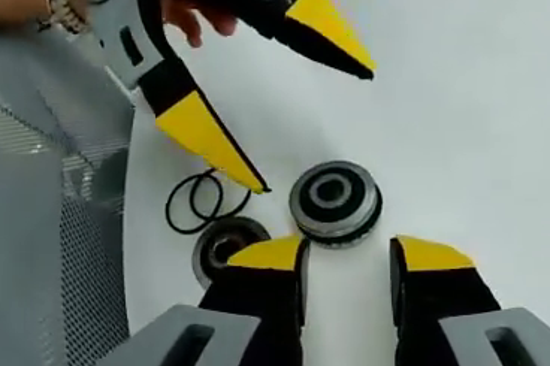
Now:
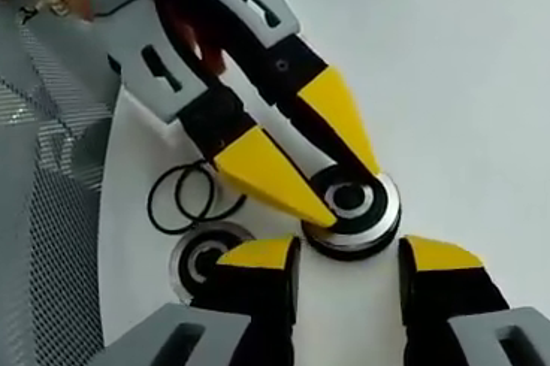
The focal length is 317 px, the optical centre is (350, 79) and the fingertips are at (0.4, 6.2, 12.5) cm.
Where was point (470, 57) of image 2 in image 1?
[451, 53]
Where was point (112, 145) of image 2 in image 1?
[131, 166]
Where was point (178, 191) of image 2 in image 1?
[192, 197]
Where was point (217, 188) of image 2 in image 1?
[225, 190]
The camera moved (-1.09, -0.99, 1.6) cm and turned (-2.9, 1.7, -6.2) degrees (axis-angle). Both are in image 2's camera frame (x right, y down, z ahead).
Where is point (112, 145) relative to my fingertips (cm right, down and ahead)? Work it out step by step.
Match in image 1: (131, 166)
Lens distortion: too large to triangulate
Depth by eye: about 17.2 cm
Right of the camera: about -16.6 cm
Down from the camera: about 4.6 cm
From the fingertips = (right, down, depth) - fingertips = (-16.6, 4.6, 17.2) - (0.4, 6.2, 12.5) = (-17.0, -1.6, 4.7) cm
Between the fingers? no
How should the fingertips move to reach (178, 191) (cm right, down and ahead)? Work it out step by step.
Match in image 1: (192, 197)
Lens distortion: too large to triangulate
Depth by eye: about 14.6 cm
Right of the camera: about -9.3 cm
Down from the camera: about 6.1 cm
From the fingertips = (right, down, depth) - fingertips = (-9.3, 6.1, 14.6) - (0.4, 6.2, 12.5) = (-9.7, -0.1, 2.1) cm
Between the fingers? no
